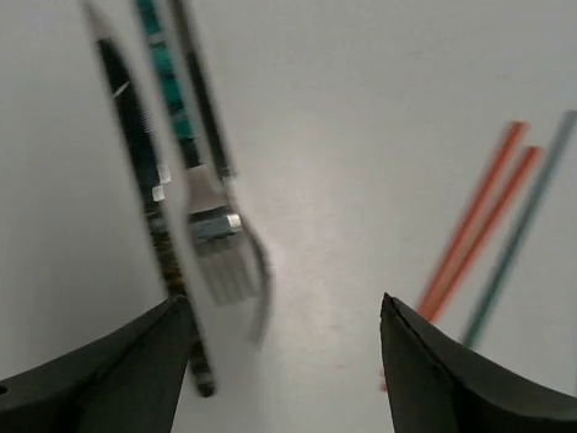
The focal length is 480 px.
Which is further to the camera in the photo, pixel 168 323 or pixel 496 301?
pixel 496 301

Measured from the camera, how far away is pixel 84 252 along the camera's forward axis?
0.887 feet

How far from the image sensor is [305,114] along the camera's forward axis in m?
0.295

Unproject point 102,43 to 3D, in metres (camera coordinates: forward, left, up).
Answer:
(0.280, 0.104, 0.097)

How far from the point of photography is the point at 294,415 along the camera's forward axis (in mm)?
282

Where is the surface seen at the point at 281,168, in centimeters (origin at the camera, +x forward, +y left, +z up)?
(29.0, 0.4, 2.8)

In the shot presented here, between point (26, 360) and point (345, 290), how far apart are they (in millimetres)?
185

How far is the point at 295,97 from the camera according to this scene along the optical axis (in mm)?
295

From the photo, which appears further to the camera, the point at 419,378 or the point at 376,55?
the point at 376,55

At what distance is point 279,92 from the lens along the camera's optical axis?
293 millimetres

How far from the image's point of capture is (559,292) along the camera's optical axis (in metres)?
0.315

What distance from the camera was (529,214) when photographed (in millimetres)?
315

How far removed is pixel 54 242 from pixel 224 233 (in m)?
0.093

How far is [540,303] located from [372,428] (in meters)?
0.141

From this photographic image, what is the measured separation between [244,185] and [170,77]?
74 millimetres

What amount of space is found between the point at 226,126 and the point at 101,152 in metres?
0.072

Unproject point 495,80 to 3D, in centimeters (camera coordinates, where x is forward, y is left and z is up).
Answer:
(31.7, -13.6, 8.9)

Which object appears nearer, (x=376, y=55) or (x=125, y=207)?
(x=125, y=207)

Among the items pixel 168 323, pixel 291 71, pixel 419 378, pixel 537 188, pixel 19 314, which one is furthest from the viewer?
pixel 537 188

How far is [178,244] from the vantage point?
0.912 ft

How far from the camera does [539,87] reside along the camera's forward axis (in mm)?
322

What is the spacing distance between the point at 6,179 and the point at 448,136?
0.857ft

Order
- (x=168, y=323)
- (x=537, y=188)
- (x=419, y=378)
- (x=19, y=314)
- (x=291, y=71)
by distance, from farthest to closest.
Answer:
(x=537, y=188)
(x=291, y=71)
(x=19, y=314)
(x=168, y=323)
(x=419, y=378)
